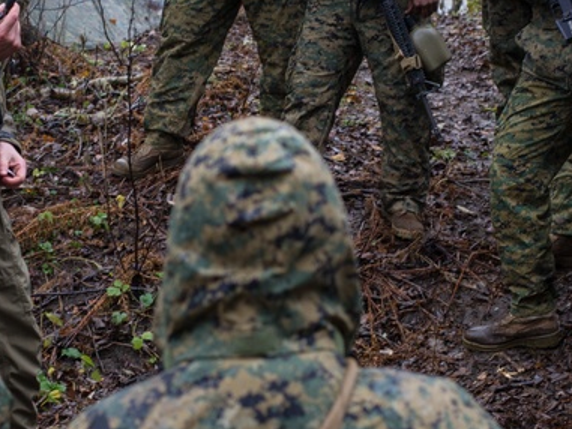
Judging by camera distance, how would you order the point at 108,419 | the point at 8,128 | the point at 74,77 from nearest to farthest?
the point at 108,419 → the point at 8,128 → the point at 74,77

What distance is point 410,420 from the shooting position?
7.64 feet

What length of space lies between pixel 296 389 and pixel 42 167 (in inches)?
258

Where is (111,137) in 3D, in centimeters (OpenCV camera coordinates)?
(-118, -52, 896)

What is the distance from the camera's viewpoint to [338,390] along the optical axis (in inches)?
92.2

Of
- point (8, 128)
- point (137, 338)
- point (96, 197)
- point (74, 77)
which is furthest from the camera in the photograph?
point (74, 77)

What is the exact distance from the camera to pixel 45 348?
695 centimetres

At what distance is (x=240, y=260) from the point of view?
2.33 m

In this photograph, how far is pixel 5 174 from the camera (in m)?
5.11

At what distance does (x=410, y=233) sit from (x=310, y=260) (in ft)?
17.8

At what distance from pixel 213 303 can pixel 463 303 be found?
5.15 metres

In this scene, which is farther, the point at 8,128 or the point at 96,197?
the point at 96,197

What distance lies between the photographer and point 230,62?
1077cm

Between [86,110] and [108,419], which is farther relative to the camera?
[86,110]

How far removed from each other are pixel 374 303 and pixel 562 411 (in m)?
1.29

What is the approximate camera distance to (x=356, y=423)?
2321mm

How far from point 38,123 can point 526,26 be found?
3606 mm

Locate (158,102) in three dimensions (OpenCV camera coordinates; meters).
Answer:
(-0.81, -0.71, 8.39)

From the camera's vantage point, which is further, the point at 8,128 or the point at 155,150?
the point at 155,150

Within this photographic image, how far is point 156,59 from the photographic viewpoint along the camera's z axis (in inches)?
335

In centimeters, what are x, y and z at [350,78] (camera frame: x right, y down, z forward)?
(38, -81, 793)

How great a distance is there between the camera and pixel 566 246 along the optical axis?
757 centimetres

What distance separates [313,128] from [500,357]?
175cm
